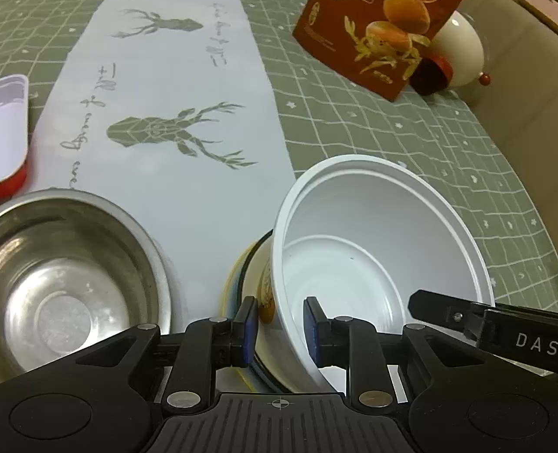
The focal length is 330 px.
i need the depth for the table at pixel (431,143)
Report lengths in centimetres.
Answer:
50.3
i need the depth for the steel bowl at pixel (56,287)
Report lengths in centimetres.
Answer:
20.9
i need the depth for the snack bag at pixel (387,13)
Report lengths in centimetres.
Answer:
44.6
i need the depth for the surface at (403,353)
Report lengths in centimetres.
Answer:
8.4
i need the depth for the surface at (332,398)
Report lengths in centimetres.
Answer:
6.1
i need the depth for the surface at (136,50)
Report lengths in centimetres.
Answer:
39.2
